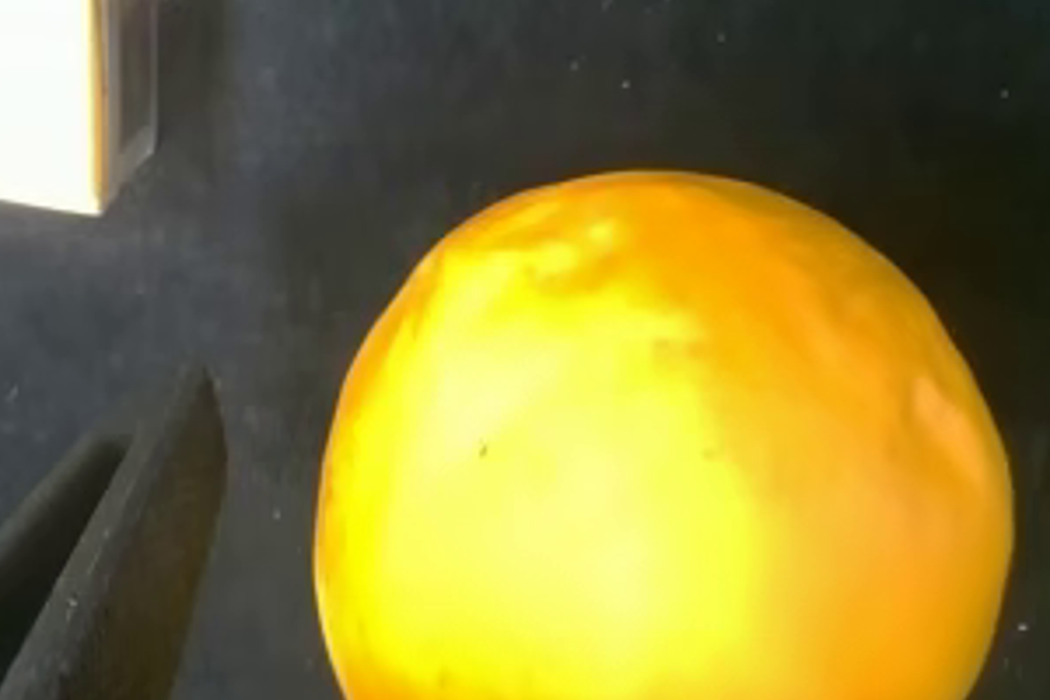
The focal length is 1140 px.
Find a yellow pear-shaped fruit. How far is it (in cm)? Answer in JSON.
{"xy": [666, 600], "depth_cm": 8.3}
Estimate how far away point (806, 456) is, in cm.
8.7
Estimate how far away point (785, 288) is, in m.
0.093
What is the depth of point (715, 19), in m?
0.111
